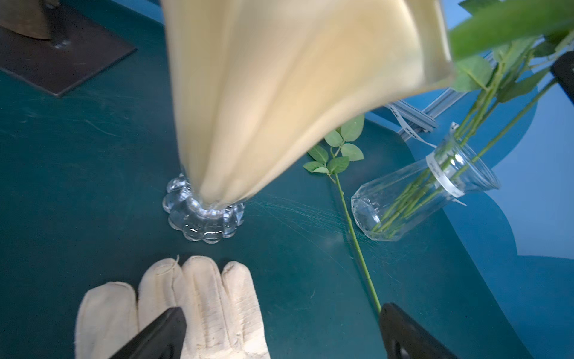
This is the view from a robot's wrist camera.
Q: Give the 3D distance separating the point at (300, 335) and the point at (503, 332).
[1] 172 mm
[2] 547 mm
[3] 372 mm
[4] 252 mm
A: [2]
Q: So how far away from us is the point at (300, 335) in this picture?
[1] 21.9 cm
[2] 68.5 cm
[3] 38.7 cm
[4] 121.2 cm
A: [1]
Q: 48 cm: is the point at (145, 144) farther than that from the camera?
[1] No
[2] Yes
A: [1]
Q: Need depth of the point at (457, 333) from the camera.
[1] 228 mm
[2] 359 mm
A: [2]
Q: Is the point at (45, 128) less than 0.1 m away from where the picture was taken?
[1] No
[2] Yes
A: [1]
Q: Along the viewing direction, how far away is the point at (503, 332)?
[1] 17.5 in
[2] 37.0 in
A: [1]
